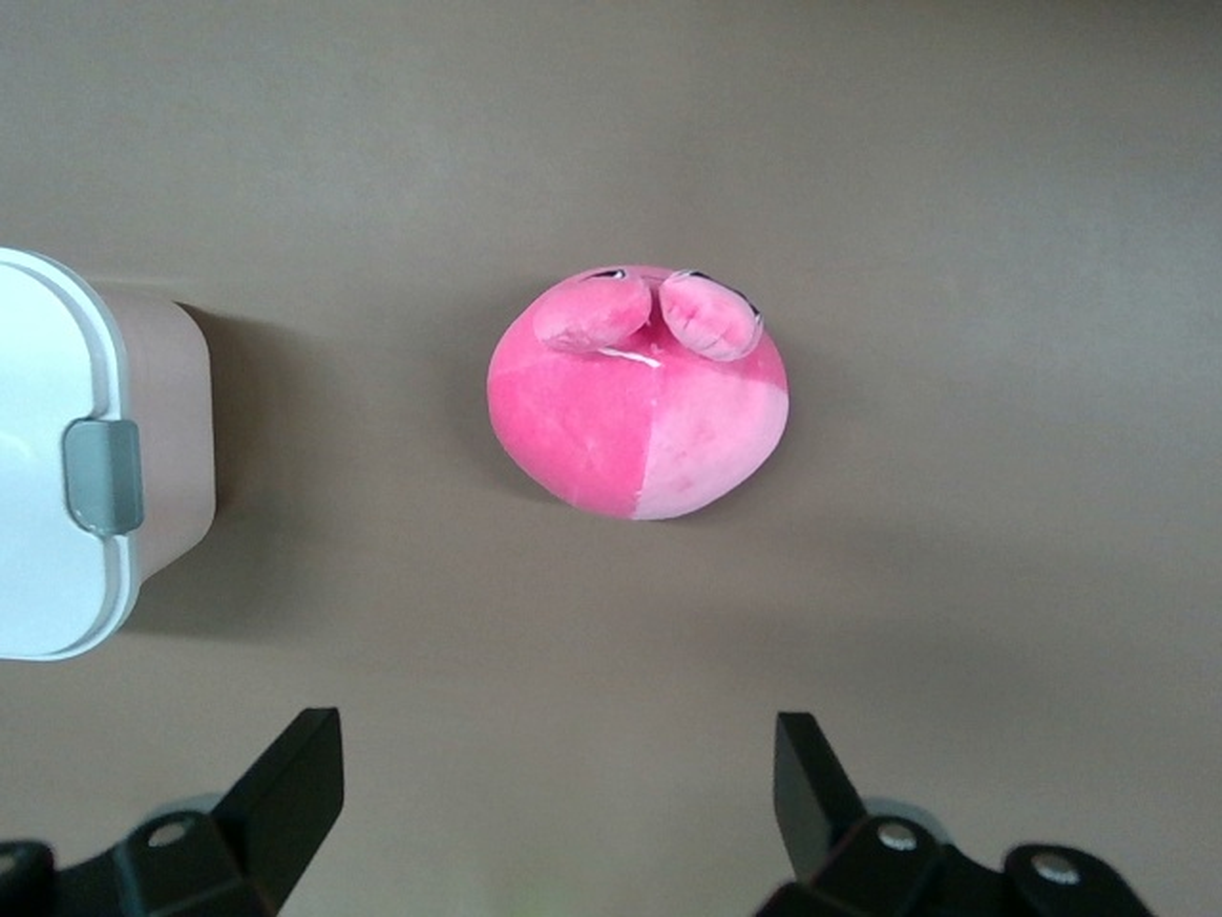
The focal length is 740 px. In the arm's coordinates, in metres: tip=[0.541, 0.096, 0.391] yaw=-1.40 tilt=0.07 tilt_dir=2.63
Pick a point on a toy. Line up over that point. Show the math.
Toy: pixel (638, 390)
Going straight down, the gripper lands at: (611, 486)
Gap right in the picture ≈ 0.016 m
Gap up in the picture ≈ 0.057 m
Picture right, in the arm's axes = (cos(yaw), sin(yaw)) = (cos(-1.40), sin(-1.40)) = (0.170, -0.985)
Picture up, in the arm's axes = (-sin(yaw), cos(yaw)) = (0.985, 0.170)
Move = gap right × picture right + gap up × picture up = 0.016 × (0.170, -0.985) + 0.057 × (0.985, 0.170) = (0.059, -0.006) m
New position = tip + move = (0.541, 0.096) + (0.059, -0.006) = (0.600, 0.090) m
Distance to move = √(0.059² + (-0.006)²) = 0.059 m
Lined up to begin with (within 0.02 m)? 0.059 ≥ 0.02, so no
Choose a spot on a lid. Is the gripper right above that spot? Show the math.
Lid: pixel (69, 447)
Going straight down, the gripper lands at: (611, 486)
Gap right in the picture ≈ -0.267 m
Gap up in the picture ≈ 0.035 m
Picture right, in the arm's axes = (cos(yaw), sin(yaw)) = (cos(-1.40), sin(-1.40)) = (0.170, -0.985)
Picture up, in the arm's axes = (-sin(yaw), cos(yaw)) = (0.985, 0.170)
Move = gap right × picture right + gap up × picture up = -0.267 × (0.170, -0.985) + 0.035 × (0.985, 0.170) = (-0.011, 0.269) m
New position = tip + move = (0.541, 0.096) + (-0.011, 0.269) = (0.530, 0.365) m
Distance to move = √((-0.011)² + 0.269²) = 0.269 m
Lined up (within 0.02 m)? 0.269 ≥ 0.02, so no
